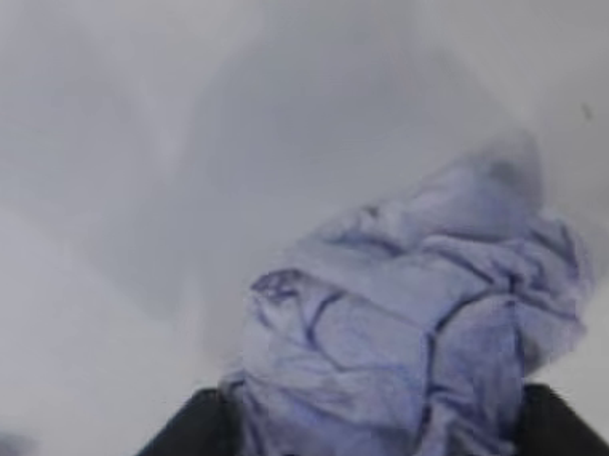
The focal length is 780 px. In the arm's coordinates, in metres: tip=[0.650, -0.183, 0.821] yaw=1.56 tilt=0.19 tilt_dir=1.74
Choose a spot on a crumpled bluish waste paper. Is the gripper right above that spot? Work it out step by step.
Crumpled bluish waste paper: at (403, 348)
Where the gripper would land: (366, 409)
Offset right in the image ≈ 0.004 m
Offset up in the image ≈ 0.016 m
Image right, in the arm's axes = (cos(yaw), sin(yaw)) = (cos(1.56), sin(1.56)) = (0.011, 1.000)
Image up, in the arm's axes = (-sin(yaw), cos(yaw)) = (-1.000, 0.011)
Move = offset right × image right + offset up × image up = 0.004 × (0.011, 1.000) + 0.016 × (-1.000, 0.011) = (-0.016, 0.004) m
New position = tip + move = (0.650, -0.183) + (-0.016, 0.004) = (0.634, -0.179) m
Distance to move = √((-0.016)² + 0.004²) = 0.016 m
Lined up (within 0.02 m)? 0.016 < 0.02, so yes
